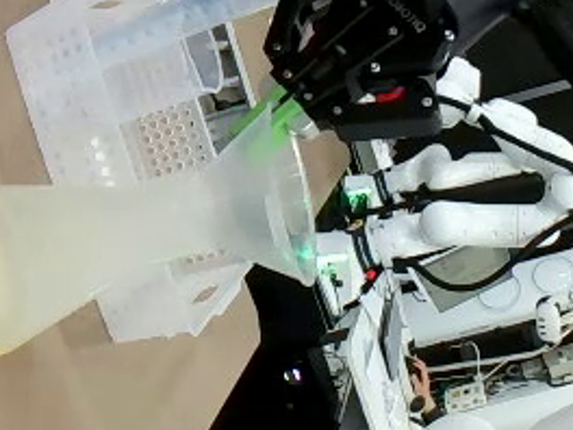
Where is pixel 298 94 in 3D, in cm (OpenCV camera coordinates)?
(0.6, -6.5, 42.5)

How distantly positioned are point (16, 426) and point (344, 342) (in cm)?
154.8

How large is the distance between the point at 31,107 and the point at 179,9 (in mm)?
138

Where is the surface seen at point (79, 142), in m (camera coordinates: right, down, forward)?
(-0.160, -0.056, 0.591)

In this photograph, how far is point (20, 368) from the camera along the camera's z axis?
0.499 meters

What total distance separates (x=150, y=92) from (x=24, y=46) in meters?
0.163

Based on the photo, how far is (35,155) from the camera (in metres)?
0.594

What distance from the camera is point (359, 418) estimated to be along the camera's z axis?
2.174 metres

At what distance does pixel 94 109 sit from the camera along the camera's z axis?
58.1 centimetres

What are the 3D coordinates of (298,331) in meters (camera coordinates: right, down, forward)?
(0.027, 0.296, 1.995)

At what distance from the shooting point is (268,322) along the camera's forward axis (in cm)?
201.1

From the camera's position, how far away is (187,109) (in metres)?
0.755

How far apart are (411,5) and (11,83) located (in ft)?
1.089

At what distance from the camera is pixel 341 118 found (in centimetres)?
41.3

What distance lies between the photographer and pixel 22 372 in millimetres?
497

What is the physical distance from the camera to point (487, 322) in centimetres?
334.3
